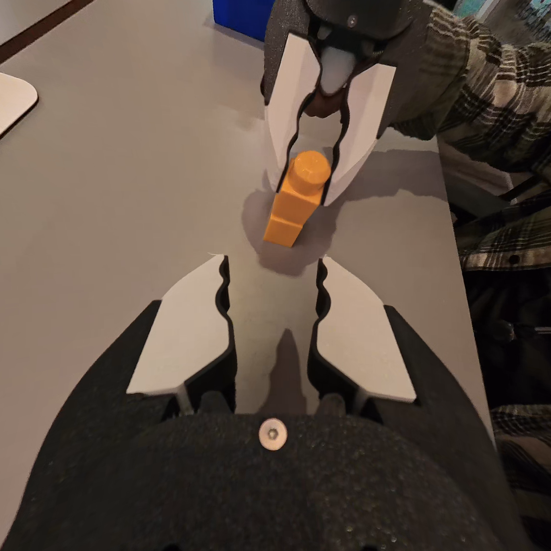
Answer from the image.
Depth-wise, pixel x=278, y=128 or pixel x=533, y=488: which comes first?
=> pixel x=278, y=128
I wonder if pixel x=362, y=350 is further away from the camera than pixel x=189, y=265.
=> no
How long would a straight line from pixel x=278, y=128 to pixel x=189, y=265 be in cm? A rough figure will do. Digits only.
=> 13
